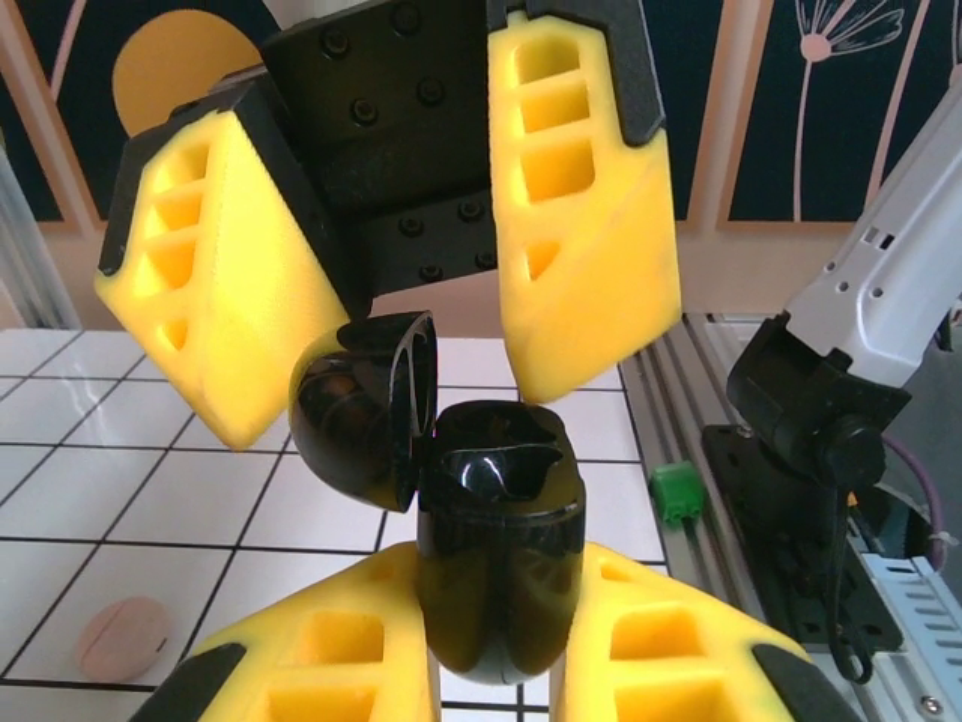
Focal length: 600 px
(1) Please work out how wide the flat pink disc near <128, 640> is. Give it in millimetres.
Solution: approx. 48 millimetres
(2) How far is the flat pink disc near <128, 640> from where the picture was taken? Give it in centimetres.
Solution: approx. 34.5 centimetres
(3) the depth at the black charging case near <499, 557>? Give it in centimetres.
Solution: approx. 6.4 centimetres
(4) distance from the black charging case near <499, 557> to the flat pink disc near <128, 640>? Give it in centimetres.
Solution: approx. 37.7 centimetres
